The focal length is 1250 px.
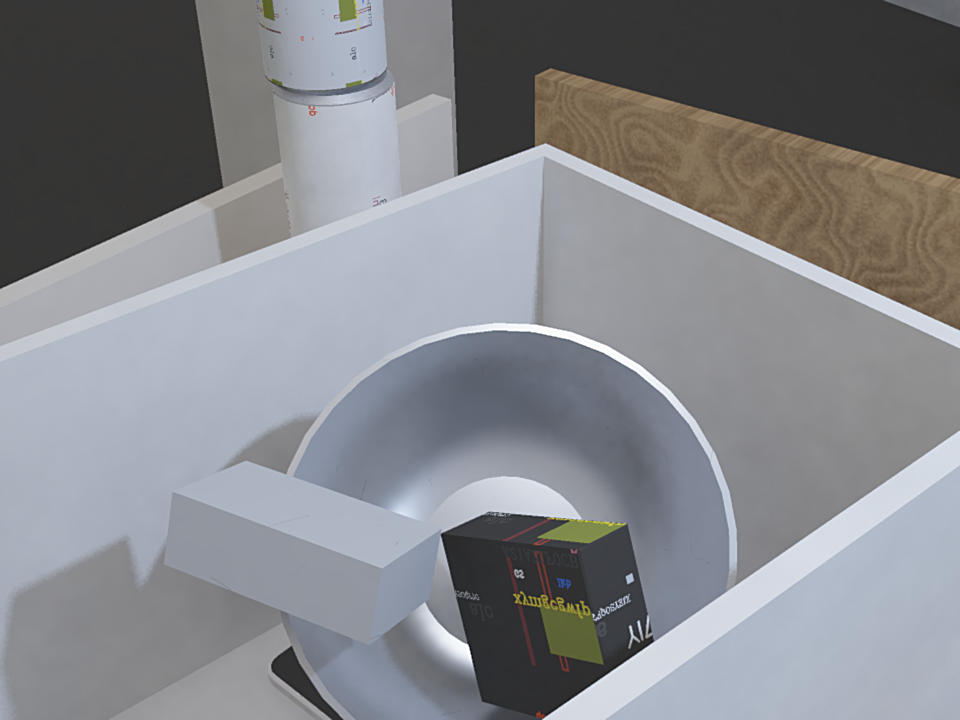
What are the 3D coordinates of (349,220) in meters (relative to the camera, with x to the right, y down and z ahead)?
(-0.063, -0.067, 0.600)

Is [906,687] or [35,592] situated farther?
[35,592]

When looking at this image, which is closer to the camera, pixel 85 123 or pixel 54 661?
pixel 54 661

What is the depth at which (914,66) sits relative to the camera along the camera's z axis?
338.7 centimetres

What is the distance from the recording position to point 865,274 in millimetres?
885

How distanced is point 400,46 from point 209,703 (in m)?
1.092

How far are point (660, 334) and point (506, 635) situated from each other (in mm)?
204

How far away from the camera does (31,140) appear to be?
3106 millimetres

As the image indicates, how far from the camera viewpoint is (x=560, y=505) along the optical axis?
56.5 cm

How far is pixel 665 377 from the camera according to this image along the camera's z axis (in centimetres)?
64.6

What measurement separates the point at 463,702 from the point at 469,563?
0.068m

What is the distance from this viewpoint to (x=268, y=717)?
624 millimetres

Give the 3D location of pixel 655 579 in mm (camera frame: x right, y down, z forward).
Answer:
(76, 95, 539)

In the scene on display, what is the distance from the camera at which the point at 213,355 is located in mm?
572

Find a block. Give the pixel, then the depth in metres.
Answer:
(303,549), 0.451 metres

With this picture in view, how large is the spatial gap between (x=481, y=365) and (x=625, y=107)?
1.513ft

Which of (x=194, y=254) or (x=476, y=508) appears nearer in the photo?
(x=476, y=508)

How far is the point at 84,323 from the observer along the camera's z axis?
0.527 m
